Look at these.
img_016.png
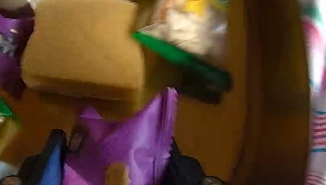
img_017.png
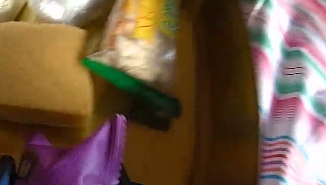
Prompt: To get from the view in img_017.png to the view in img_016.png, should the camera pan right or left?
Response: left

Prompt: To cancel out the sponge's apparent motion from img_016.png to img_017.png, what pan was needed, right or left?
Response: left

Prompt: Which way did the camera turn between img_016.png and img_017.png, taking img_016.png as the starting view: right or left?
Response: right

